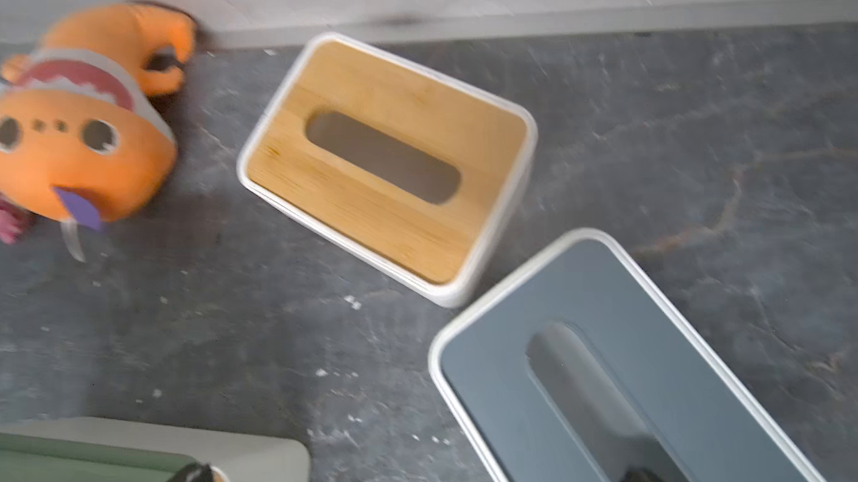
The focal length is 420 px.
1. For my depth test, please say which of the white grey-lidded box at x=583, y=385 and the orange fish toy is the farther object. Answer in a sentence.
Of the white grey-lidded box at x=583, y=385 and the orange fish toy, the one with the larger depth is the orange fish toy.
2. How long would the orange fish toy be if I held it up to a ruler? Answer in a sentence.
Tip to tip, the orange fish toy measures about 215 mm.
